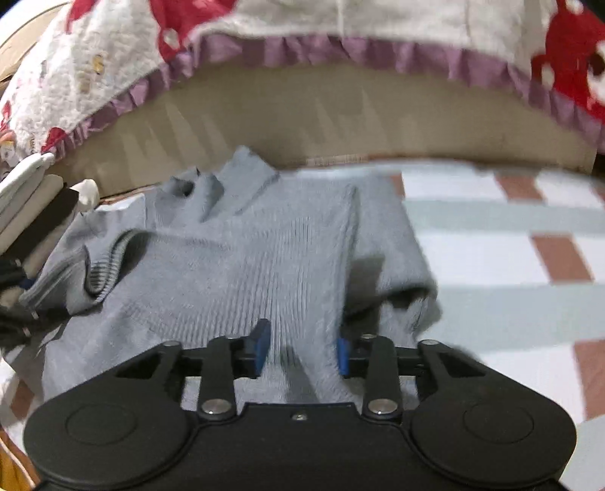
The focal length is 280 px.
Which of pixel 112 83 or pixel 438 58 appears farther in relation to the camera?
pixel 112 83

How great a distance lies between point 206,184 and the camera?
0.39m

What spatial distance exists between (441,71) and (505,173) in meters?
0.18

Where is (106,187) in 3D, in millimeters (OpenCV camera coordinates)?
(-500, -189, 567)

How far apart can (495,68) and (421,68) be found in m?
0.10

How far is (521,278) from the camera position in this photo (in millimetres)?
202

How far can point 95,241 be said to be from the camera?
378 millimetres

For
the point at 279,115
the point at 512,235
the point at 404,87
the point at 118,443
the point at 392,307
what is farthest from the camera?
the point at 279,115

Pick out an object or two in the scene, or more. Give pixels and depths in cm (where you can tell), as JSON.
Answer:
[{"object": "frilled quilt", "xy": [113, 75], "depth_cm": 34.5}, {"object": "sweater", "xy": [233, 257]}, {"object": "ribbed hem", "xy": [112, 263], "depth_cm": 25.4}]

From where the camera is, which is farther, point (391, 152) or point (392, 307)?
point (391, 152)

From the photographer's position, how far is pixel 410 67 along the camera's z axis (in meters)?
0.28

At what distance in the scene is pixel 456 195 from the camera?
30.5cm

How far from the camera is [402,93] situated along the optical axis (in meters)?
0.32

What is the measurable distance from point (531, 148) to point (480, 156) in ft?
0.33

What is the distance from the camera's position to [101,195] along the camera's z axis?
1.940ft

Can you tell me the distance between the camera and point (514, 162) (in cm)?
34.1

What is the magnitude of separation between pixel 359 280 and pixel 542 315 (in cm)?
16.7

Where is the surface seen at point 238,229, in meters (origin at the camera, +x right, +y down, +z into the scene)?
(-0.065, -0.032, 0.271)
